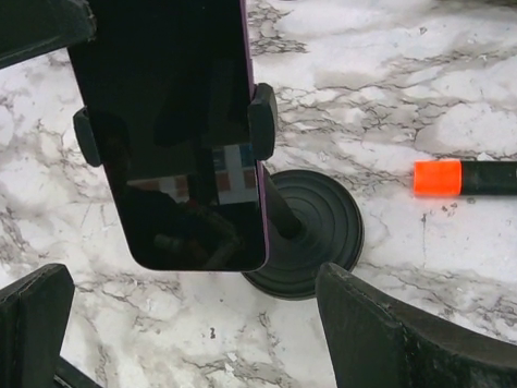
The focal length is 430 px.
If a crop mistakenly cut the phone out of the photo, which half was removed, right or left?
left
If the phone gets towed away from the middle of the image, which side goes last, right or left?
right
